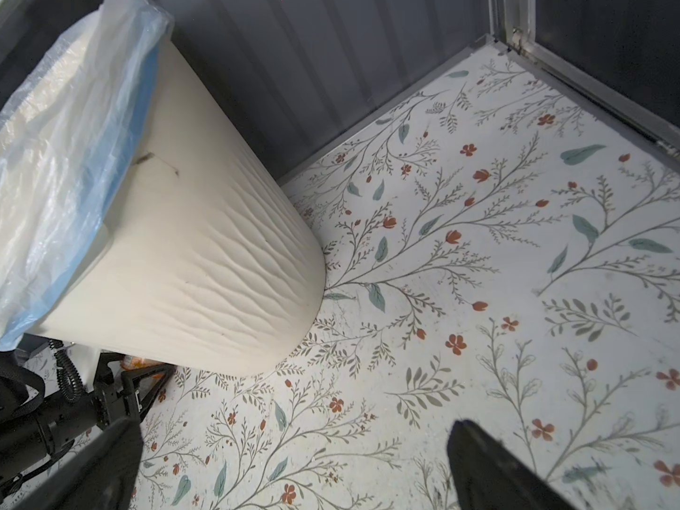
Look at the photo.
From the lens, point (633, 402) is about 244mm away.
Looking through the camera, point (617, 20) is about 352mm away.
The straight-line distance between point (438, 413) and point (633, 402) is 125mm.
